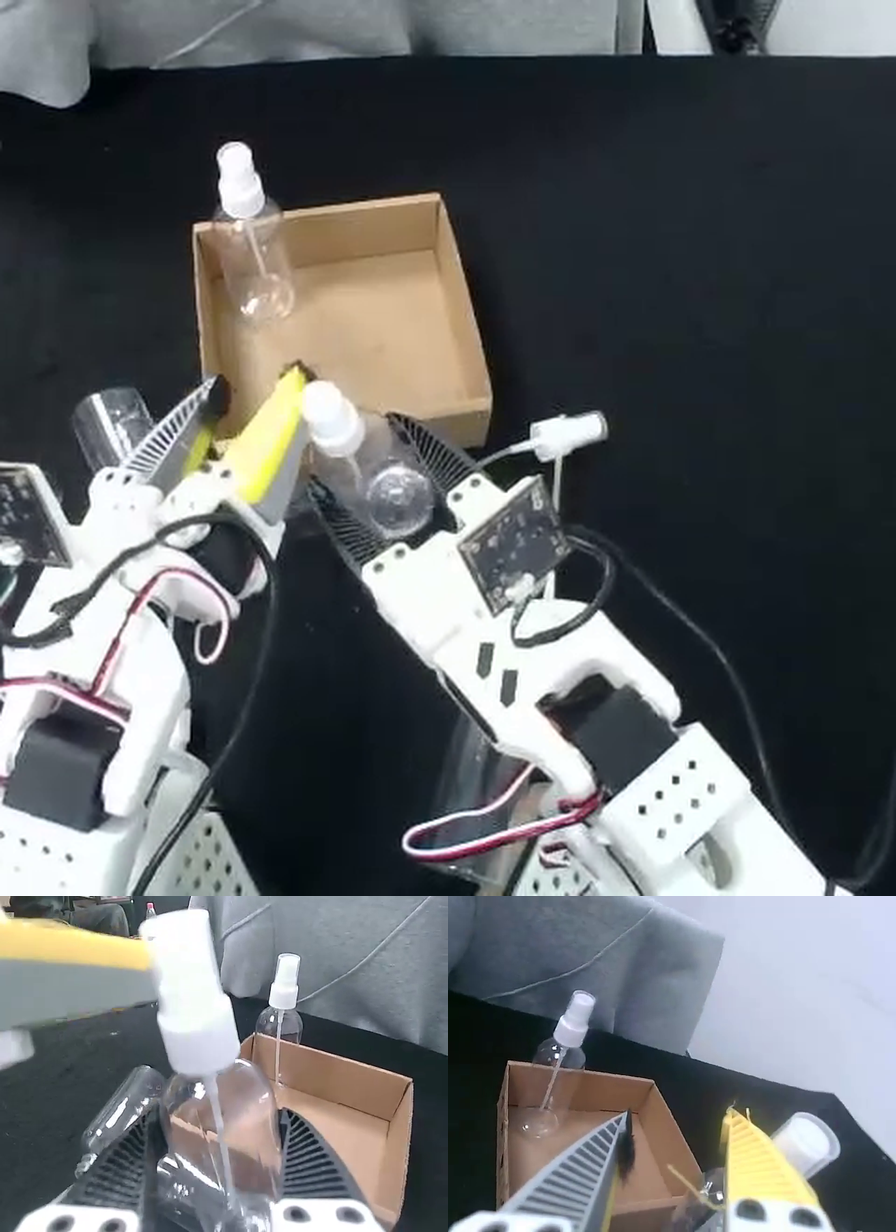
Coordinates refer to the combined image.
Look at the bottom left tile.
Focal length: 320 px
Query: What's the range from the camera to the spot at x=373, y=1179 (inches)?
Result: Around 10.1 inches.
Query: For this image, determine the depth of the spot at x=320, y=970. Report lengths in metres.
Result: Depth: 0.440 metres.
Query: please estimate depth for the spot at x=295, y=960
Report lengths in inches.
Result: It's 10.2 inches away.
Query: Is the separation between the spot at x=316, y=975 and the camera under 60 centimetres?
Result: Yep
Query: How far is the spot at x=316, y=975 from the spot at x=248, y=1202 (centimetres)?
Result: I'd say 39.6 centimetres.
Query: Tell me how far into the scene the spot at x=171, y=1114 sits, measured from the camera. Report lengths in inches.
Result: I'd estimate 4.5 inches.
